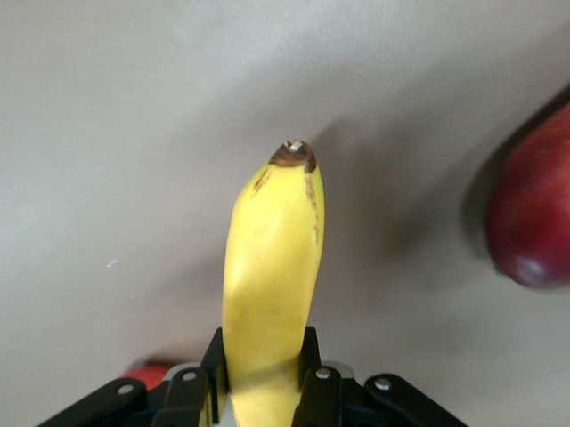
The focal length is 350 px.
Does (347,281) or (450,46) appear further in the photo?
(347,281)

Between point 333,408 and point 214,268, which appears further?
point 214,268

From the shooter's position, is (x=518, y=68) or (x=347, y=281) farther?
(x=347, y=281)

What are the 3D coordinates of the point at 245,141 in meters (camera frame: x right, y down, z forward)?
(-0.023, -0.041, 0.188)

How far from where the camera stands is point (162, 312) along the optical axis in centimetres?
24.3

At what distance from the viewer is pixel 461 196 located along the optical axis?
0.618 feet

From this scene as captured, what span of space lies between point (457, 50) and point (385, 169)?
0.211ft

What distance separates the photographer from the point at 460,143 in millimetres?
177

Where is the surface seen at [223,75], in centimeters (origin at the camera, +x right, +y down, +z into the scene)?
(-3.2, -7.2, 17.4)

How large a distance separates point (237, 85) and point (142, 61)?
0.050 metres

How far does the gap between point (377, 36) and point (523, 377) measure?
24.4cm

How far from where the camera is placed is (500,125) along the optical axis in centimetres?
17.2

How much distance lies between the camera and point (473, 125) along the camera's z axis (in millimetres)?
173

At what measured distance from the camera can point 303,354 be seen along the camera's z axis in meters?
0.134

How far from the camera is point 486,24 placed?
155 mm

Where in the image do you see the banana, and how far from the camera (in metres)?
[272,285], 0.122 metres

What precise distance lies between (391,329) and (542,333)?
0.096 metres

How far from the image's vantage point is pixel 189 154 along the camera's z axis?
193 mm
